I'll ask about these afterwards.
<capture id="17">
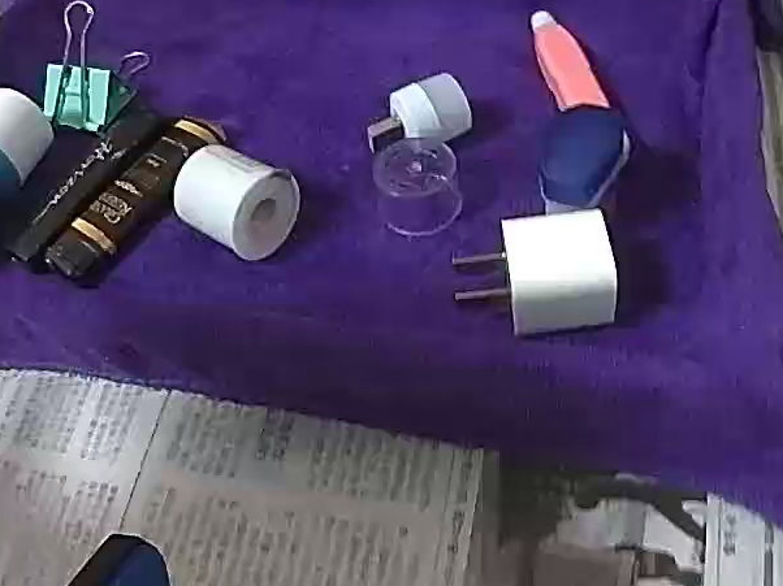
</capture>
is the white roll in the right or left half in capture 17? left
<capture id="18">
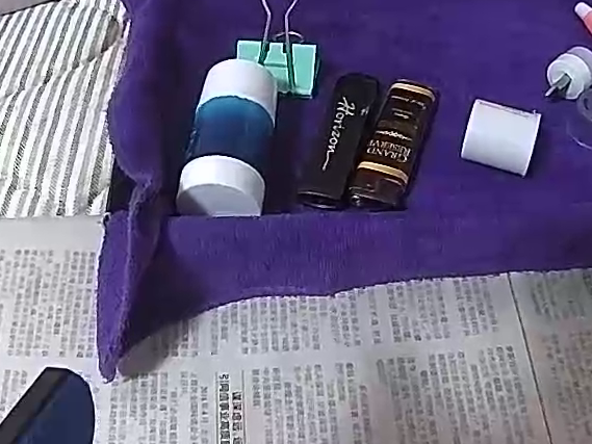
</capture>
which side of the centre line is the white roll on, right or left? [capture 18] right
